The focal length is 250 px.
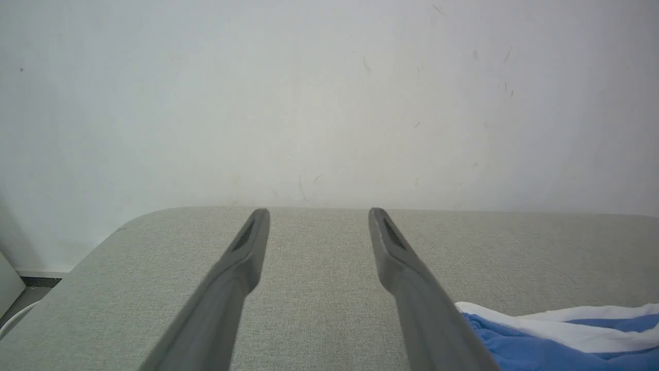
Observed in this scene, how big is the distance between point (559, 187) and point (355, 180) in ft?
1.646

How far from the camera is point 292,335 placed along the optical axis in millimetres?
219

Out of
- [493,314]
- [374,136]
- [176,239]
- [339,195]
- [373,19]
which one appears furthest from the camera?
[339,195]

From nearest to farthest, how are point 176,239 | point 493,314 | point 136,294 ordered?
point 493,314 → point 136,294 → point 176,239

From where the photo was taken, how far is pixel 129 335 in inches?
8.64

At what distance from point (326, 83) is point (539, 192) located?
57.0cm

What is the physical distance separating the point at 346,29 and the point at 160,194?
0.516 m

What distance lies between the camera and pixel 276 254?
12.33 inches

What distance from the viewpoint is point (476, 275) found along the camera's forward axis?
0.284 meters

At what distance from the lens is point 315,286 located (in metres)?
0.267

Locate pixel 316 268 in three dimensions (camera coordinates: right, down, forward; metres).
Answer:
(-0.011, 0.102, 0.291)

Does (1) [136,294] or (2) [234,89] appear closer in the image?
(1) [136,294]

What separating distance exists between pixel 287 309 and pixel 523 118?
0.576 metres

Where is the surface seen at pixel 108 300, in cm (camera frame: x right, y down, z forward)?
(-22.5, 12.5, 25.6)

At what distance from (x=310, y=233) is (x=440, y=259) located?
171mm

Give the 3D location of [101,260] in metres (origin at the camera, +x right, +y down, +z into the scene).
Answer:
(-0.288, 0.104, 0.319)

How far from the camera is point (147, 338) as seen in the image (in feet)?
0.711

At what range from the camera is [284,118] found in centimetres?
49.8

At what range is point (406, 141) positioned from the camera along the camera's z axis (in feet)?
1.736

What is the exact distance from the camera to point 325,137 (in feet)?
1.702

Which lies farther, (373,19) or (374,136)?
(374,136)

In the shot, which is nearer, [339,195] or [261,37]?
[261,37]

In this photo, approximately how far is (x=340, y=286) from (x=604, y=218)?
0.525m
